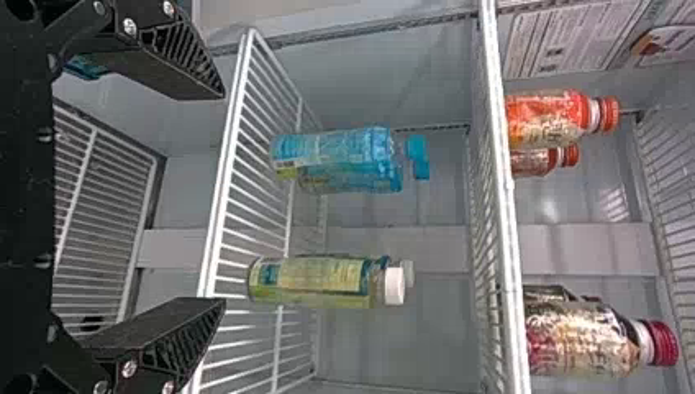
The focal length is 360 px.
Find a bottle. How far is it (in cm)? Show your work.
Location: (553, 117)
Opposite edges: (561, 91), (565, 145)
Size in the image = sqrt((565 - 561)^2 + (145 - 91)^2) = 54 px
True size ≈ 5.9 cm
Distance = focal length * true size / size in the image = 360 * 5.9 / 54 = 39.3 cm
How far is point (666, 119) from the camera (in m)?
0.547
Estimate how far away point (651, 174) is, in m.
0.573
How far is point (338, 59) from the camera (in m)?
0.512
